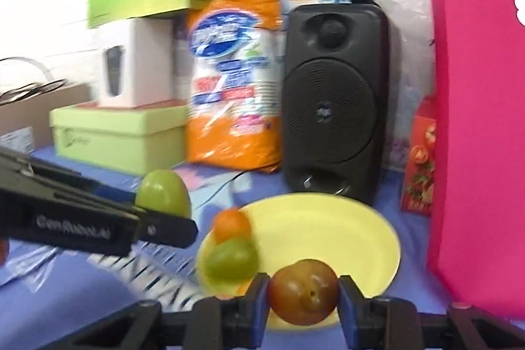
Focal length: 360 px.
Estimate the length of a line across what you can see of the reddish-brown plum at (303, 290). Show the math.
True size ≈ 2.5 cm
Edges: (303, 259), (303, 326)
Size in the image = 326 - 259 = 67 px
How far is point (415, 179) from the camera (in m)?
0.380
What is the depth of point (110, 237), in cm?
13.2
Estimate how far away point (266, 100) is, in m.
0.474
